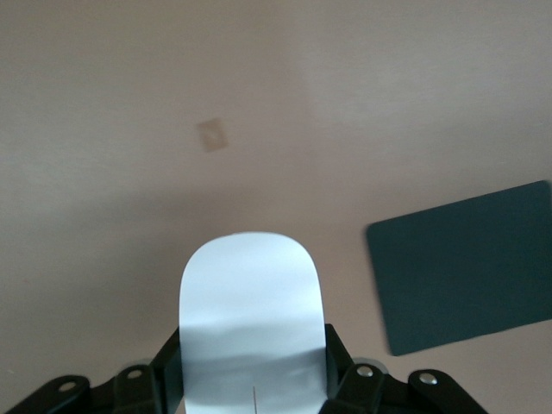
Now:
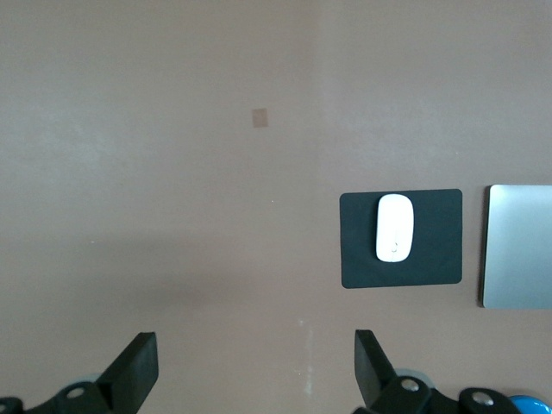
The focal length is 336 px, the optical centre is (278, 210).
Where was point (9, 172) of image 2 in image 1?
out of view
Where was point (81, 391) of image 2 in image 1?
on the gripper
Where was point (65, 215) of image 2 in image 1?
out of view
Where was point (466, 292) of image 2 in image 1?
out of view
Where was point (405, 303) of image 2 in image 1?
[489, 364]
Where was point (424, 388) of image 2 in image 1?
on the gripper
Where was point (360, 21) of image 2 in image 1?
out of view
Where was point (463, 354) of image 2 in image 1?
out of view
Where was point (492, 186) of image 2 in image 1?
out of view
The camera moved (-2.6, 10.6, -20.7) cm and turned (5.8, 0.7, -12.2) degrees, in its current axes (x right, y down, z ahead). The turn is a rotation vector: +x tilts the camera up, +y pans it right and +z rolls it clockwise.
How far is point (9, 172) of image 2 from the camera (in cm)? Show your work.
Same point in image 1: out of view, so can't triangulate
Depth by eye ≈ 54.3 cm
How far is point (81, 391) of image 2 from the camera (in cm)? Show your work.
Same point in image 1: it moves with the camera, so can't triangulate
Depth by eye ≈ 10.3 cm
